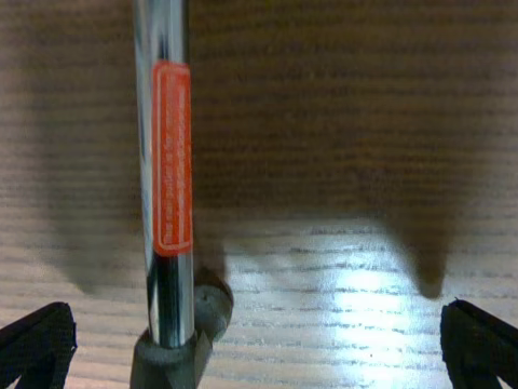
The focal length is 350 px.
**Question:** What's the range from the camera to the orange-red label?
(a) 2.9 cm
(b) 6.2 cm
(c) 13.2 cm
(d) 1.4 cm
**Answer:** (b) 6.2 cm

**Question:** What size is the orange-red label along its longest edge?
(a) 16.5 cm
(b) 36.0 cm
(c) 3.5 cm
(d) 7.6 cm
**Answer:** (c) 3.5 cm

